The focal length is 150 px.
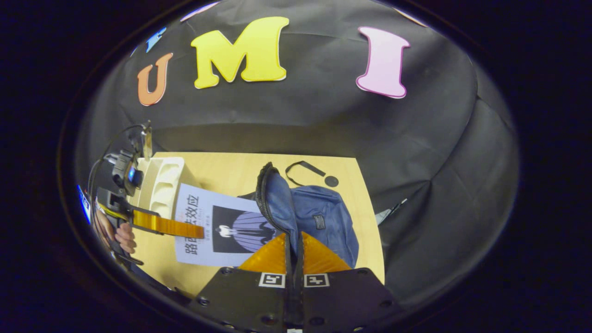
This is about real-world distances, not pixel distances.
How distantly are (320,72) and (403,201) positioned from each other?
0.93 meters

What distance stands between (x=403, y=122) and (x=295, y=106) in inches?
15.88

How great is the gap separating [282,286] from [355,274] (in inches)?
1.65

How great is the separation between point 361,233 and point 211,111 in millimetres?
741

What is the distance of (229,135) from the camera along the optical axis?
579mm

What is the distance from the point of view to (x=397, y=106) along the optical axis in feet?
1.22

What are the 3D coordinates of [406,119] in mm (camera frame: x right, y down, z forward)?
(417, -258, 408)

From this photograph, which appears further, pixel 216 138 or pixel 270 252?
pixel 216 138

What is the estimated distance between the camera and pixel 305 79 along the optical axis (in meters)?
0.37

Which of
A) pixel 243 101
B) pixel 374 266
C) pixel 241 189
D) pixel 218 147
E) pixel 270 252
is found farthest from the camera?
pixel 218 147

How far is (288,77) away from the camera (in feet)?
1.20

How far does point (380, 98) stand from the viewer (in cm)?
36.4

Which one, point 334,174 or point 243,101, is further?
point 334,174

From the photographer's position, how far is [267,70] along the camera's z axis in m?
0.35

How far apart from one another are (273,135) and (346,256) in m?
0.54

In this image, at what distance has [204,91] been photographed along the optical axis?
0.41 m

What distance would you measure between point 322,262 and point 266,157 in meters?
0.63

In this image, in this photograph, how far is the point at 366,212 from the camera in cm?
48.8

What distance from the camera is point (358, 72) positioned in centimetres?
30.9

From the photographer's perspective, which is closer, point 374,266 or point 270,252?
point 270,252

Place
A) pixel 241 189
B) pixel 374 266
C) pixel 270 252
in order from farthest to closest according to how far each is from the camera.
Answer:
pixel 241 189, pixel 374 266, pixel 270 252

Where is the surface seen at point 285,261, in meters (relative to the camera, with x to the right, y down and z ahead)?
(-0.006, 0.063, 0.093)

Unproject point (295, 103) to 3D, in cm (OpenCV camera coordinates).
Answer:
(0.5, -28.6, 44.1)
